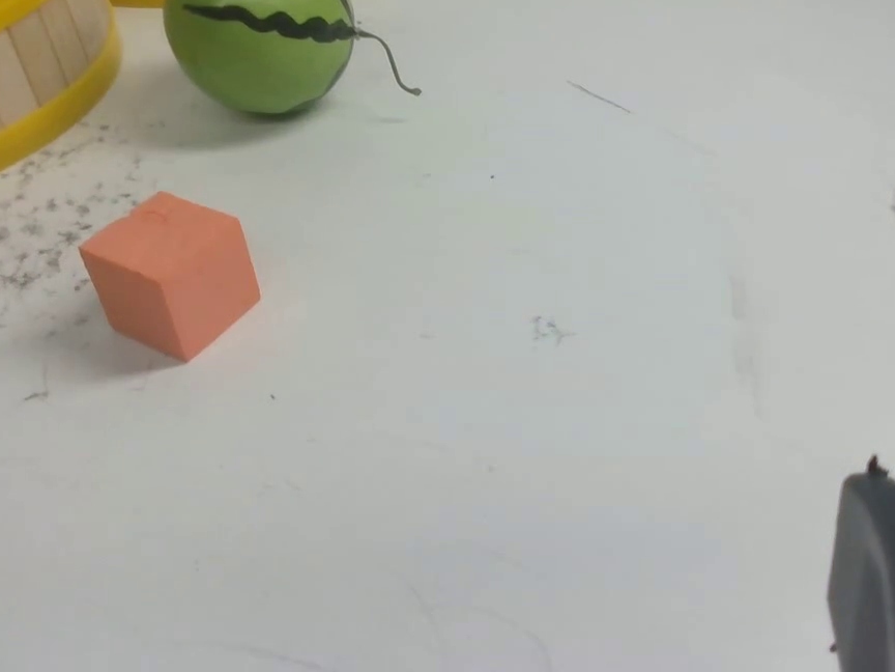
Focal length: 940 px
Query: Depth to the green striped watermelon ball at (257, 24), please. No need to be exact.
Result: It's roughly 36 cm from the lens.
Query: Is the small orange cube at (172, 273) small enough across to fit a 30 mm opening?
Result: no
